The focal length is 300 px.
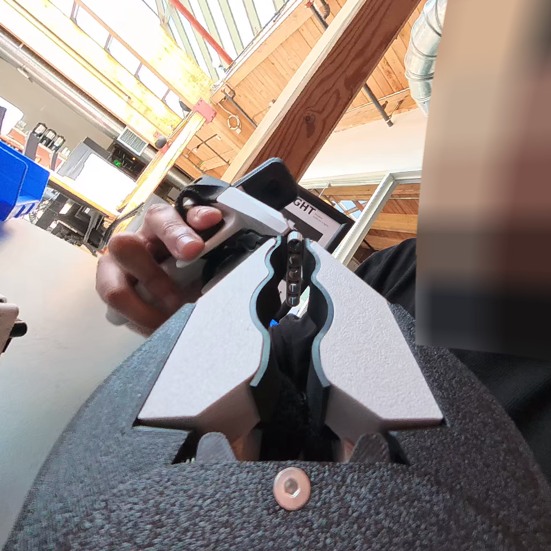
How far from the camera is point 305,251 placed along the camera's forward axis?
0.129 m

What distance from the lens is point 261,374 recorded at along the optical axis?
0.240 feet

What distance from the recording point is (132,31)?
4.636 metres

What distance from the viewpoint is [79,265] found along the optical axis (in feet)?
1.766

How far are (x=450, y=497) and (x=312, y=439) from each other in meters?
0.257

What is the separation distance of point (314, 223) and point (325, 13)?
9.061 ft

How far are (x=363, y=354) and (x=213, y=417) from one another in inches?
1.54

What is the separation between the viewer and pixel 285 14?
291.8cm

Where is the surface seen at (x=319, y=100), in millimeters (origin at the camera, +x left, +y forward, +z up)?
(-147, 965, 555)

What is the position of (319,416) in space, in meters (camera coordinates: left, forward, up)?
(-0.012, 0.078, -0.037)

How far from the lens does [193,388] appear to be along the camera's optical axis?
7.2cm

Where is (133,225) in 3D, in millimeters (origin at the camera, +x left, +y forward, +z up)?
(2045, 4634, 725)

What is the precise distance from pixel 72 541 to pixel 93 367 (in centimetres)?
24.6

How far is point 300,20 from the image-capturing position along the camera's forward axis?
285.1 cm

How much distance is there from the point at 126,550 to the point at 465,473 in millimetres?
56

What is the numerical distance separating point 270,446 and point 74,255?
51.1cm

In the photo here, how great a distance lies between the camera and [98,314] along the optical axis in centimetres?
37.2

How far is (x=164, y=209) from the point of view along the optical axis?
0.201m
